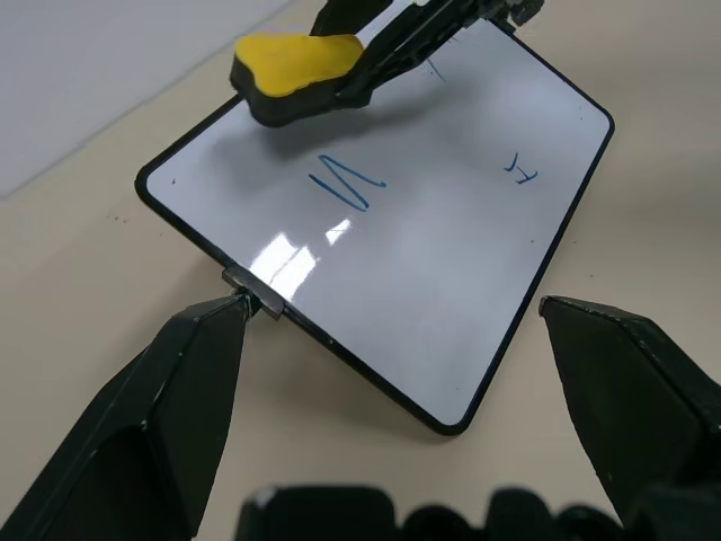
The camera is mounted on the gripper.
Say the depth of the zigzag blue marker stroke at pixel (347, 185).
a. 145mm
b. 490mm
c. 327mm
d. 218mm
d
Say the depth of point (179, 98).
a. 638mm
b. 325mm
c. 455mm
b
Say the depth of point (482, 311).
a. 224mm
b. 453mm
a
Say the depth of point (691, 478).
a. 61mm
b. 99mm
a
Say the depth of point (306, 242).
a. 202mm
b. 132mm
a
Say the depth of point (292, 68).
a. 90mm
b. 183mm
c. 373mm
b
